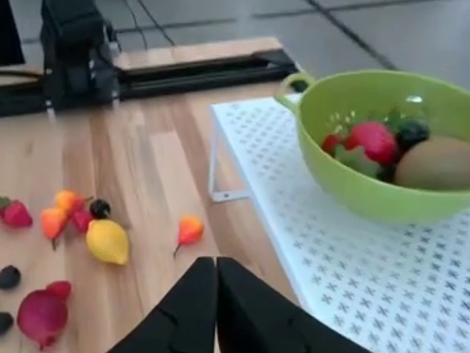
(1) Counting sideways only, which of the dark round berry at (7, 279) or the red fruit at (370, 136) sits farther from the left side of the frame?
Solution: The red fruit
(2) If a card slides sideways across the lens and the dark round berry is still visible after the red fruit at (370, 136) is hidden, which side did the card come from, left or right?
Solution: Right
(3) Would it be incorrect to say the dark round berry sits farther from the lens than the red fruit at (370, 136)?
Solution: No
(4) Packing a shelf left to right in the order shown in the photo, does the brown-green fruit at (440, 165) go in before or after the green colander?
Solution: After
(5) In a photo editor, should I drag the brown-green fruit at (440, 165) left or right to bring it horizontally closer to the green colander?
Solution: Left
